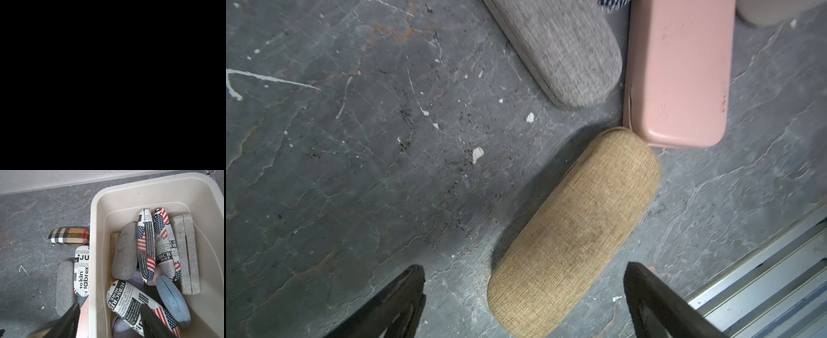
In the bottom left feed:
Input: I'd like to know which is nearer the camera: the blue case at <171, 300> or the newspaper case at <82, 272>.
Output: the blue case
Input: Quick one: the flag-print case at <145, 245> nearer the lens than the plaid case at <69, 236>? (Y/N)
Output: Y
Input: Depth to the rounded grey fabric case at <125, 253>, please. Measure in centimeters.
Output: around 21.3 cm
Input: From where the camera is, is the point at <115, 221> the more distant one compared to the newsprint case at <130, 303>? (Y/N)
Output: Y
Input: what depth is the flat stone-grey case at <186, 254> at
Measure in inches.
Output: around 7.7 in
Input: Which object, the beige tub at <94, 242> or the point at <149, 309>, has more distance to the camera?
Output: the beige tub at <94, 242>
